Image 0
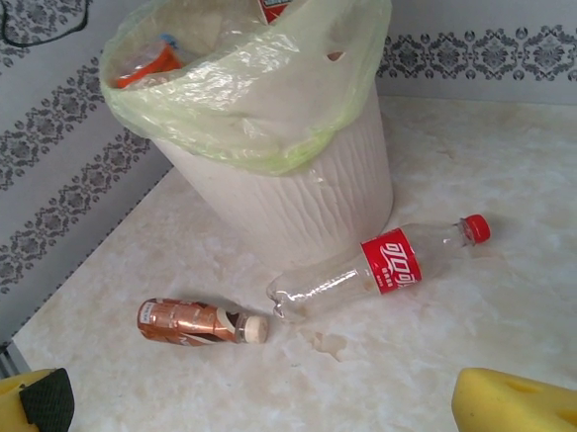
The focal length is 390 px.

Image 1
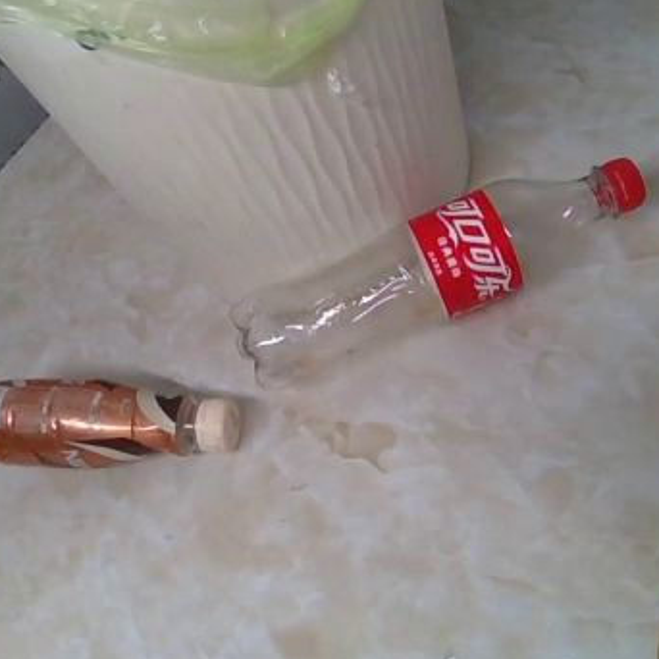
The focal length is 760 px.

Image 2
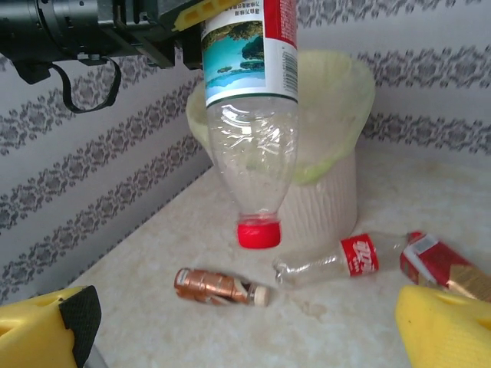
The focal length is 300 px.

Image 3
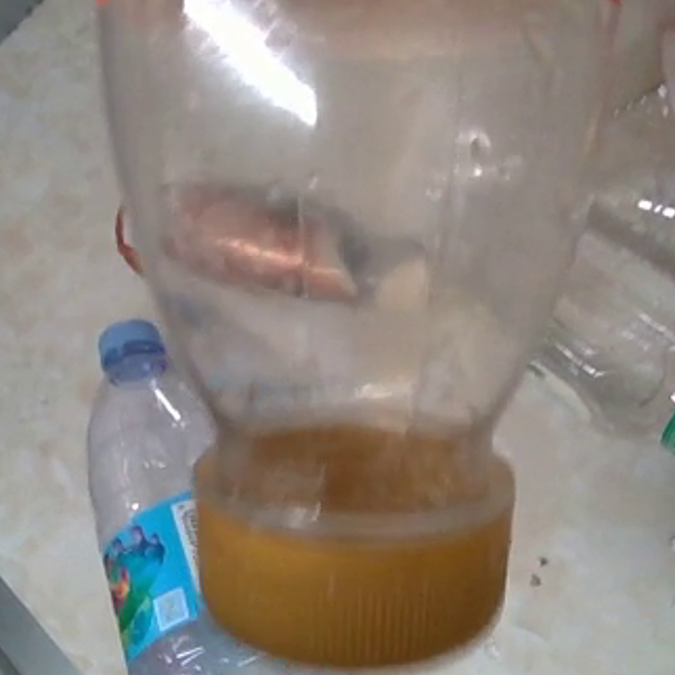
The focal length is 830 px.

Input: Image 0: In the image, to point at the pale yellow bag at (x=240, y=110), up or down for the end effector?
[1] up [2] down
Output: [1]
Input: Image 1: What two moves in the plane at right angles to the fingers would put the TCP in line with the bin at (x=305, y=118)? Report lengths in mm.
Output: Right: 10 millimetres / up: 9 millimetres.
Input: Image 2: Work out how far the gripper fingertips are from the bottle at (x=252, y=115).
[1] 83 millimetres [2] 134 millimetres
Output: [2]
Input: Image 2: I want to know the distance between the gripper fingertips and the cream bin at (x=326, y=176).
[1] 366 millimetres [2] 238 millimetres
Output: [1]
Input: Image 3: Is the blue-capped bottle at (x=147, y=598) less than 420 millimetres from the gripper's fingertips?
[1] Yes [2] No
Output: [1]
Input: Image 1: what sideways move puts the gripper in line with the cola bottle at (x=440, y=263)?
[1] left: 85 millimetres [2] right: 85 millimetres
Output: [2]
